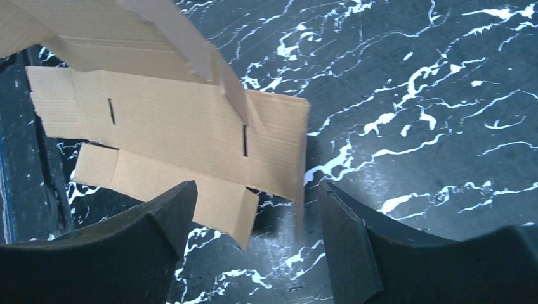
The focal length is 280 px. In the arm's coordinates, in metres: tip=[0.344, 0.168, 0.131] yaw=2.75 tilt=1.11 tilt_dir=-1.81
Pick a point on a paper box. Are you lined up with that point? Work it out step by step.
Paper box: pixel (148, 97)
Spot straight below the gripper: (287, 196)
Offset right in the picture ≈ -0.133 m
Offset up in the picture ≈ 0.098 m
Picture right, in the arm's axes = (cos(yaw), sin(yaw)) = (cos(2.75), sin(2.75)) = (-0.924, 0.382)
Picture up, in the arm's axes = (-sin(yaw), cos(yaw)) = (-0.382, -0.924)
Move = offset right × picture right + offset up × picture up = -0.133 × (-0.924, 0.382) + 0.098 × (-0.382, -0.924) = (0.085, -0.141) m
Goal = tip + move = (0.344, 0.168) + (0.085, -0.141) = (0.429, 0.027) m
Length of the move = √(0.085² + (-0.141)²) = 0.165 m
Lined up (within 0.02 m)? 0.165 ≥ 0.02, so no
